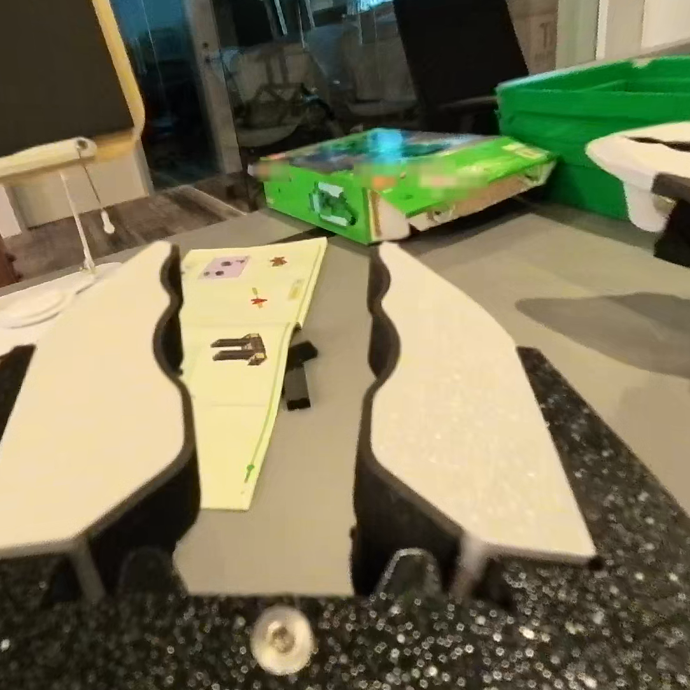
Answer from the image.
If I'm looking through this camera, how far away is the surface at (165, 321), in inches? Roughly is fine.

4 in

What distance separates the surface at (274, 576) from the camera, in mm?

252 mm

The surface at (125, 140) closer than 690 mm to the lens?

yep

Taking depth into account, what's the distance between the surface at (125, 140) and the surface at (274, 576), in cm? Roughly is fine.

44 cm

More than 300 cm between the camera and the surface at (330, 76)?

yep

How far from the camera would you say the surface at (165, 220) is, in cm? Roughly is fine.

311 cm

